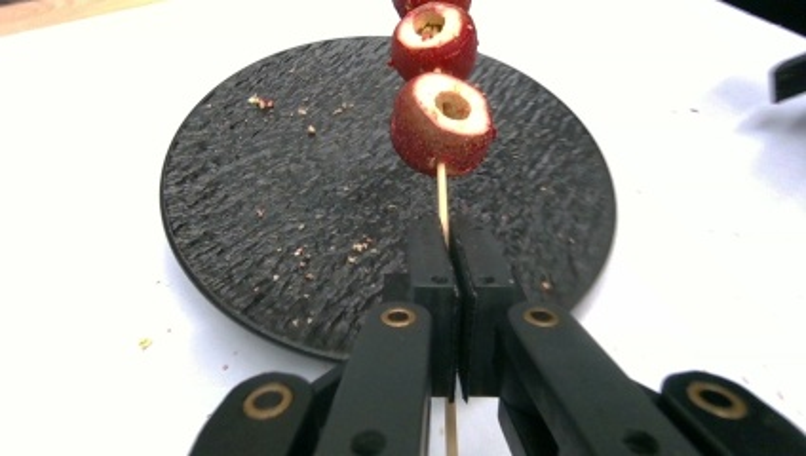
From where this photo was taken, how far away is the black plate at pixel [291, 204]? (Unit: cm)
about 18.7 cm
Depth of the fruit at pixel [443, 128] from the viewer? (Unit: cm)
about 9.4 cm
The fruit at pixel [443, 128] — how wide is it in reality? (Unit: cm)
about 2.5 cm
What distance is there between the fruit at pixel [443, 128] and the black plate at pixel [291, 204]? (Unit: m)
about 0.112 m
